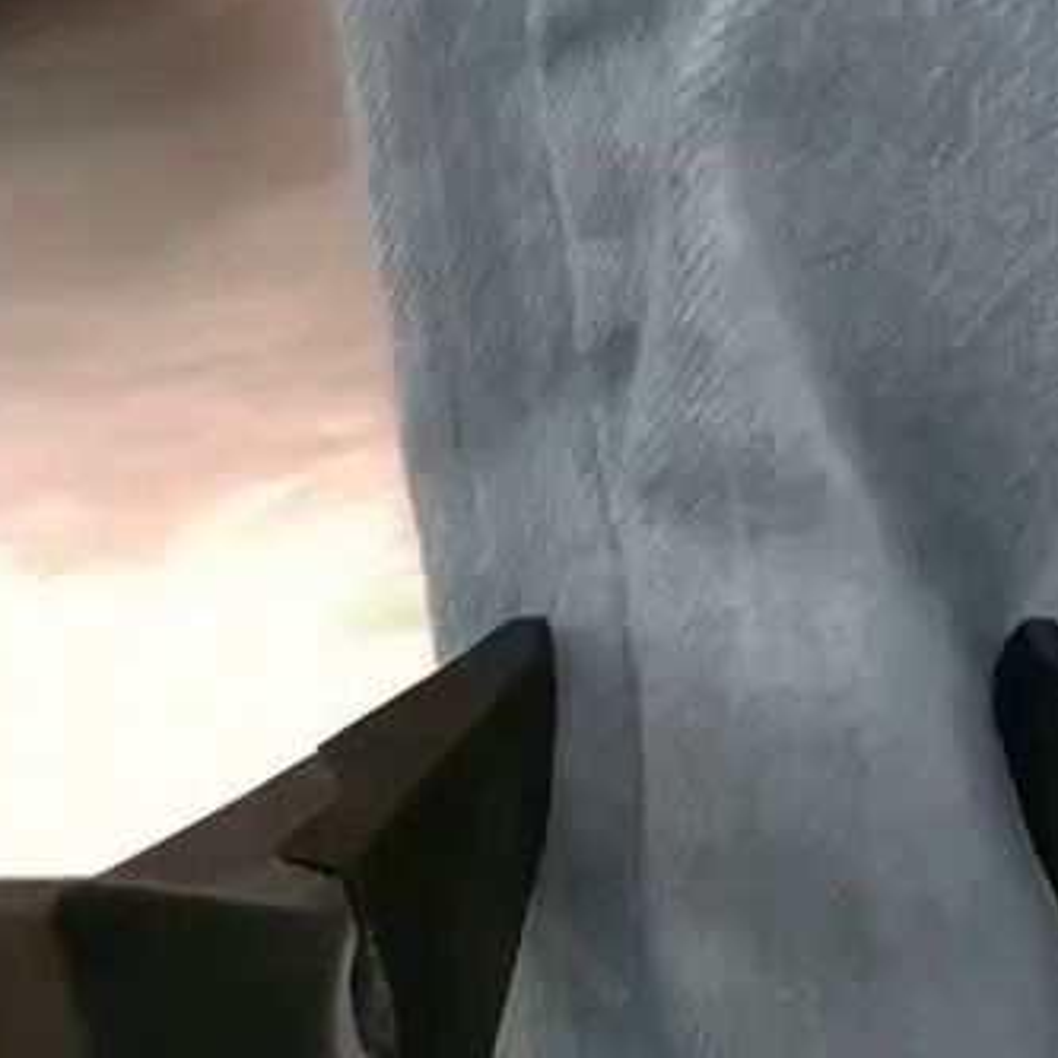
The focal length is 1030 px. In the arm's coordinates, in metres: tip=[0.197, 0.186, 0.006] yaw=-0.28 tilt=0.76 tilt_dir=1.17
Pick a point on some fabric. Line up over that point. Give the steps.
Fabric: pixel (932, 392)
Spot straight below the gripper: (777, 674)
Offset right in the picture ~ 0.013 m
Offset up in the picture ~ 0.024 m
Picture right, in the arm's axes = (cos(yaw), sin(yaw)) = (cos(-0.28), sin(-0.28)) = (0.961, -0.276)
Picture up, in the arm's axes = (-sin(yaw), cos(yaw)) = (0.276, 0.961)
Move = offset right * picture right + offset up * picture up = 0.013 * (0.961, -0.276) + 0.024 * (0.276, 0.961) = (0.019, 0.019) m
New position = tip + move = (0.197, 0.186) + (0.019, 0.019) = (0.216, 0.205) m
Length of the move = sqrt(0.019**2 + 0.019**2) = 0.027 m
Lined up before moving (within 0.02 m)? 0.027 >= 0.02, so no
